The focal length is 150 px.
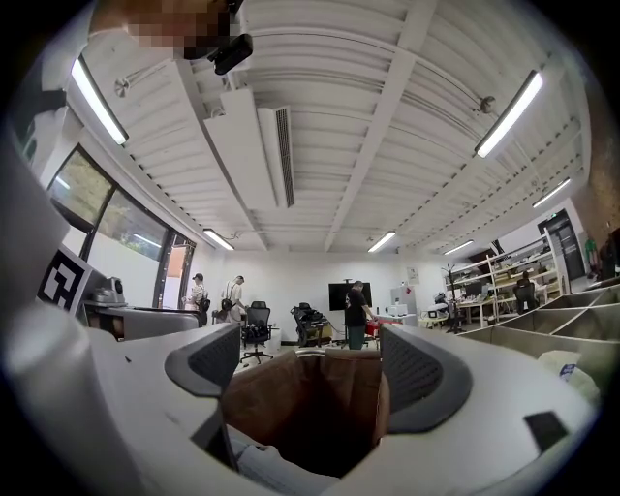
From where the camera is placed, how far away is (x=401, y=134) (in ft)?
4.27

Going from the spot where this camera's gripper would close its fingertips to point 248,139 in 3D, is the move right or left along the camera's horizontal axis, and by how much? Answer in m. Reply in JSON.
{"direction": "left", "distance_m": 0.604}

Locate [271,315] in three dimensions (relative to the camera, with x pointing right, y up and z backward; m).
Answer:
(-1.187, -1.868, -3.867)

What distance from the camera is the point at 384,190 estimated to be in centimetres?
227.4

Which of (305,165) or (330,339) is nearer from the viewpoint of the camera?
(305,165)

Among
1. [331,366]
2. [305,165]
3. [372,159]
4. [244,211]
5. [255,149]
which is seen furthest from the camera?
[244,211]

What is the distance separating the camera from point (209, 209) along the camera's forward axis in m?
2.56

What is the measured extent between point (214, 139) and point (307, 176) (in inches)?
51.75

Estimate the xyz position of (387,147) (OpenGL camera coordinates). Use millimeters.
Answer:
(943, 1294, -1509)

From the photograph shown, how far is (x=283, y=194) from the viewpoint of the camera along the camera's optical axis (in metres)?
1.91

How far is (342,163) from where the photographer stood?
179.6cm

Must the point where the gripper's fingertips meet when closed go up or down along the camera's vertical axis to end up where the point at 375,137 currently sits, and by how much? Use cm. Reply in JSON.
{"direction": "up", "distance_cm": 126.8}

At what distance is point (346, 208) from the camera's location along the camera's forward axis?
2.52 metres

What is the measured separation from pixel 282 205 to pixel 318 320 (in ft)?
7.30

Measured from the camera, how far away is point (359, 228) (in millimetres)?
3563

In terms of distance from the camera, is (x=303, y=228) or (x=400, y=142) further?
(x=303, y=228)

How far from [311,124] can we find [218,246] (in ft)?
13.95

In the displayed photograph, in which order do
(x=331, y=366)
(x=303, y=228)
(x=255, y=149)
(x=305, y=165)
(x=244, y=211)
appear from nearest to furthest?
(x=331, y=366) < (x=255, y=149) < (x=305, y=165) < (x=244, y=211) < (x=303, y=228)

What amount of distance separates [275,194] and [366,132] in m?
1.42

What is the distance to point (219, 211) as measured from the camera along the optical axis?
2.66 meters

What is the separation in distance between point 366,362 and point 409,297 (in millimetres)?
4622

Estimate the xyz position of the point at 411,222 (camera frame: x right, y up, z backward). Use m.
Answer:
(2.359, 0.664, -3.113)

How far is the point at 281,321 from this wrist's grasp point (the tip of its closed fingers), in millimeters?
4321

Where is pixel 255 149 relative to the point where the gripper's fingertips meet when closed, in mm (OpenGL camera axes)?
(-575, 1055, -1129)

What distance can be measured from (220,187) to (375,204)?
2804 mm

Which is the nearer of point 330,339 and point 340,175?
point 340,175

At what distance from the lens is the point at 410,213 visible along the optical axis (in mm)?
2874
